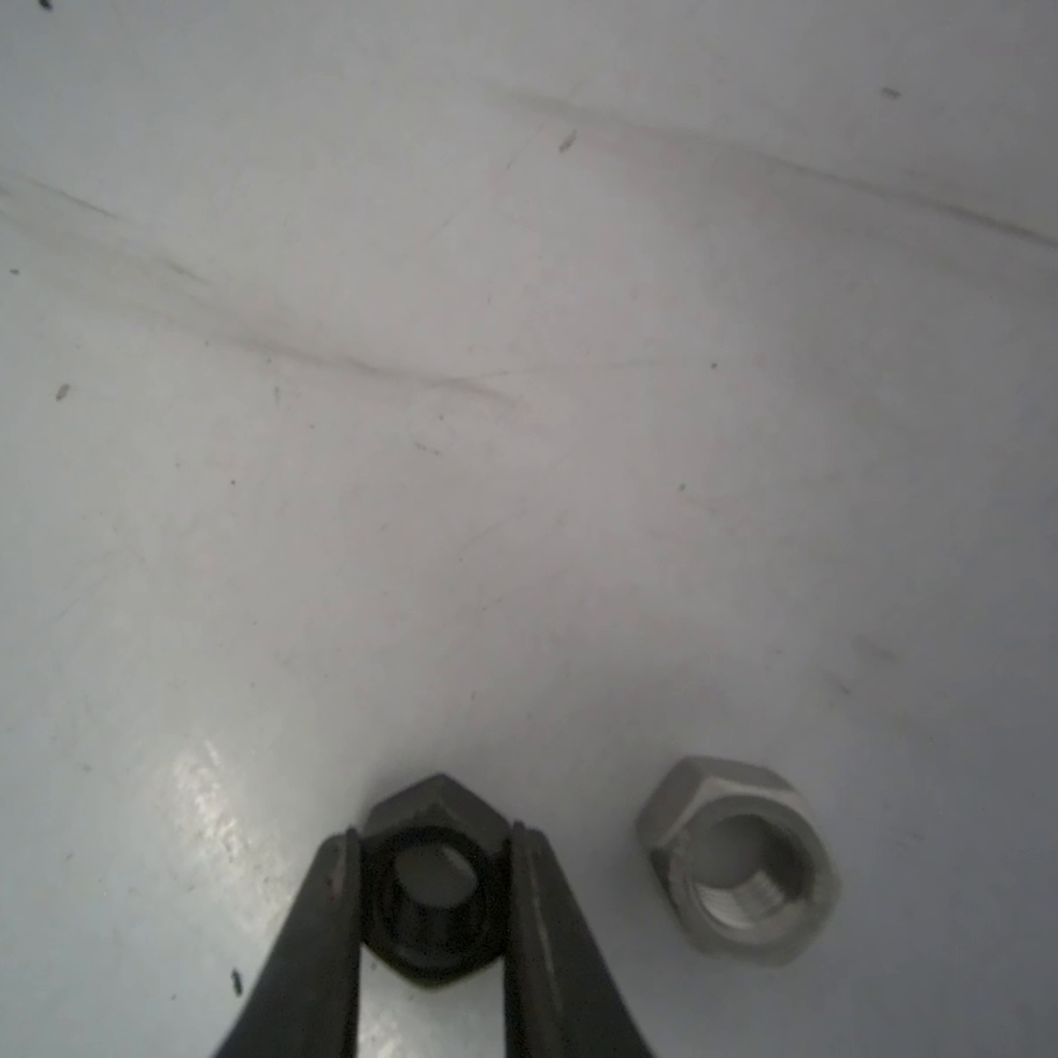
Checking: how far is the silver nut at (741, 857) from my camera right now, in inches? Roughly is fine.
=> Roughly 4 in.
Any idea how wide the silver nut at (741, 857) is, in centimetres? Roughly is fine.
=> It's about 2 cm across.
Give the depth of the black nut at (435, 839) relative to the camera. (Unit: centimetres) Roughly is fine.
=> 9 cm or so.
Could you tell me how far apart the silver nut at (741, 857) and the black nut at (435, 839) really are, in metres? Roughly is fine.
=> Approximately 0.05 m.
